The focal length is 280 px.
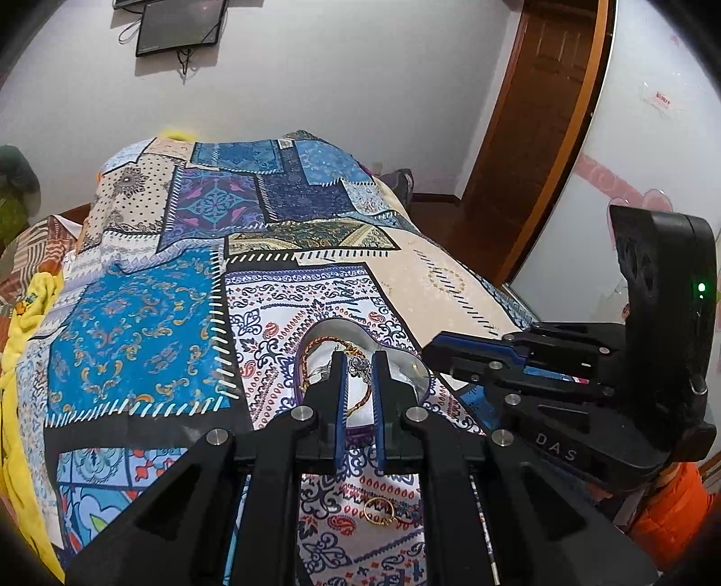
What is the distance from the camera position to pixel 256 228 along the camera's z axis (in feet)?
1.461

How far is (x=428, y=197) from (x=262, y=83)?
1513 millimetres

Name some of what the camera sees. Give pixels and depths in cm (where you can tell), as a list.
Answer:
- silver filigree ornament [358, 366]: 20.1 cm
- gold ring [380, 512]

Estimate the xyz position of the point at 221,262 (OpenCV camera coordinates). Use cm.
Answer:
(-15.8, -3.2, 28.6)

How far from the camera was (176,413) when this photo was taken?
6.10 inches

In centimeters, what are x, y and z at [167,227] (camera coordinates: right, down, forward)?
(-34.3, -11.2, 39.5)

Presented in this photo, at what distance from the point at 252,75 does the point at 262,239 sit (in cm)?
120.0

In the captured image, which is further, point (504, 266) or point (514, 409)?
point (504, 266)

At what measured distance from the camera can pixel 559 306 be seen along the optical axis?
0.986 metres

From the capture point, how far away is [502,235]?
5.849 ft

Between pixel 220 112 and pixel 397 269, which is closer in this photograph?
pixel 397 269

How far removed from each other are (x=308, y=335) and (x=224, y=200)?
416 millimetres

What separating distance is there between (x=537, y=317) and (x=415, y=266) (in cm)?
106.4

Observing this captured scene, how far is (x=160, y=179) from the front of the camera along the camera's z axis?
0.435 m

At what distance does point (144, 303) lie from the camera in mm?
221

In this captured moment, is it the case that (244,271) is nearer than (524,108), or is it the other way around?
(244,271)

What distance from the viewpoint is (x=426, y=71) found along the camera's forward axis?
1.290m

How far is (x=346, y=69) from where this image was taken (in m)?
1.128
